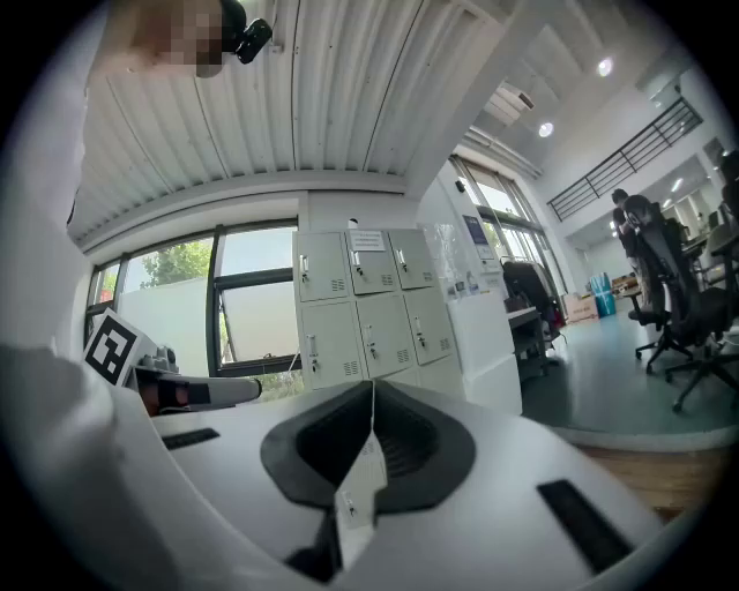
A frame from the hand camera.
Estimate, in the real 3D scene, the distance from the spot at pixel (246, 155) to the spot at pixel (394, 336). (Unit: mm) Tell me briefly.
2068 millimeters

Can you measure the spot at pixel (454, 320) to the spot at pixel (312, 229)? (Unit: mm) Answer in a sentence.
The distance is about 1437 millimeters.

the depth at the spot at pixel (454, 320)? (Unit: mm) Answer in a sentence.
The camera is 1078 millimeters from the spot at pixel (454, 320).

